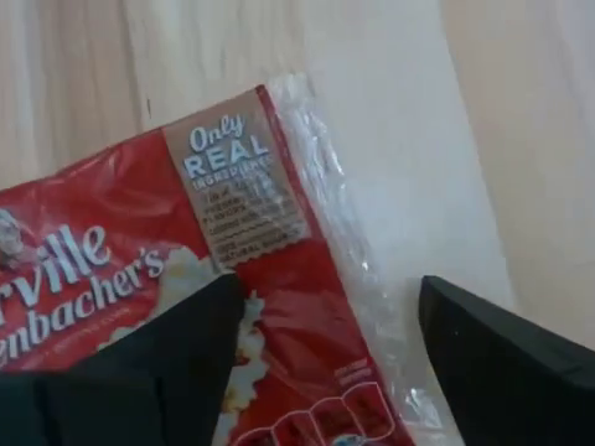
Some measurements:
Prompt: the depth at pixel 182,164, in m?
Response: 0.103 m

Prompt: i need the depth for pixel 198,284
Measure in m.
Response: 0.100 m

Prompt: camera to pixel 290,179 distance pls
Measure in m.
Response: 0.103 m

